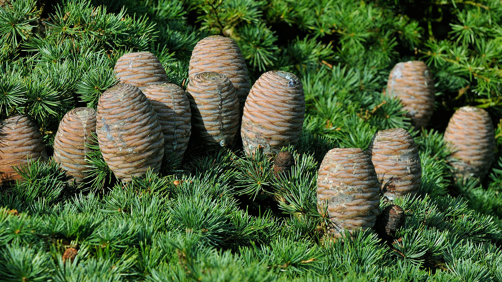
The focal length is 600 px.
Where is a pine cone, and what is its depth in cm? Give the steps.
Position in the image: (129, 132)
Endpoints: (117, 85), (139, 176)
Apparent span = sqrt((139 - 117)^2 + (176 - 85)^2) = 94 px
True span ≈ 8.2 cm
Depth = focal length * true span / apparent span = 600 * 8.2 / 94 = 52.3 cm
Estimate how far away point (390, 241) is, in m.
0.54
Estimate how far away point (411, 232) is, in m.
0.54
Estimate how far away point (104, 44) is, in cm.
66.4
